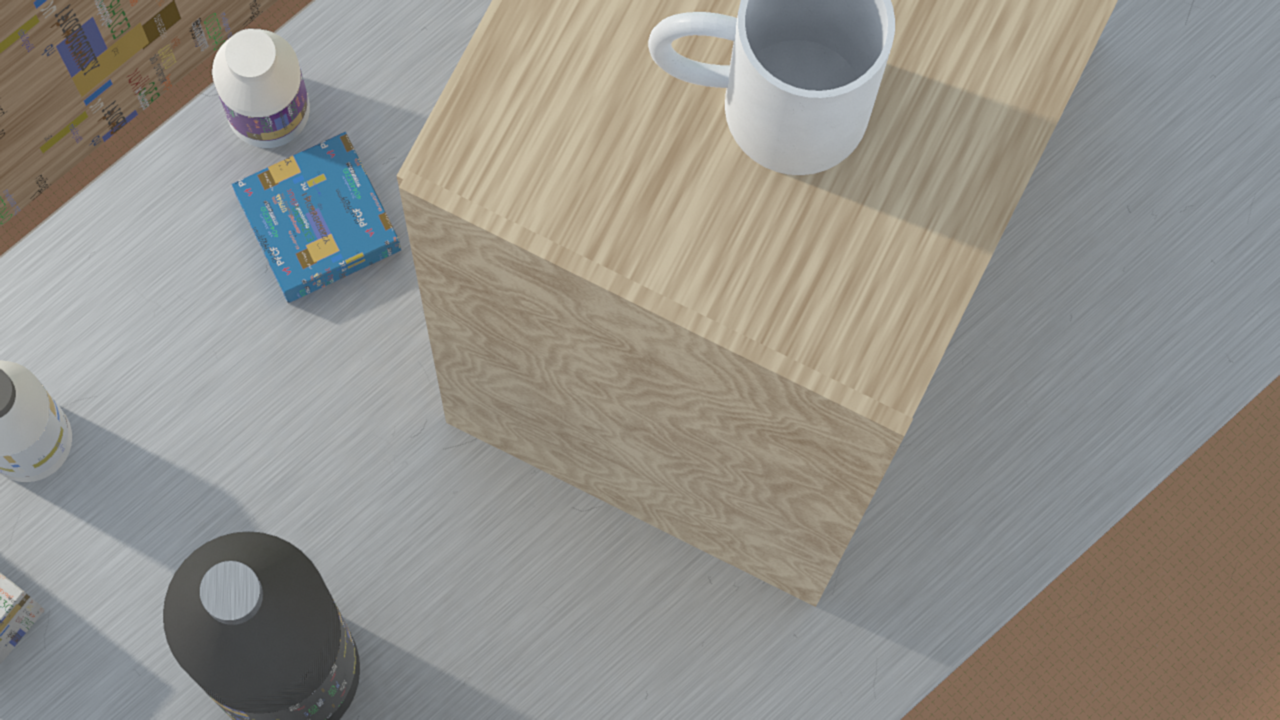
So which is further, the mug at pixel (797, 59) or the box at pixel (317, 217)?
the box
How far off is the bottle at pixel (261, 630) from the mug at pixel (797, 59)?
42 cm
what is distance between the box at pixel (317, 217) and the spot at (328, 182)
2 cm
Judging by depth only, is the bottle at pixel (261, 630) nearer to the viewer than the spot at (874, 525)? True or false?
true
From this vantage point, how far off is the spot at (722, 516)?
172 cm
how far is the spot at (722, 516) from the spot at (1045, 163) in real life
35 cm
What's the depth of the spot at (1055, 211) in this frame?
190 cm
Give me the range from the camera to the spot at (671, 113).
138 cm
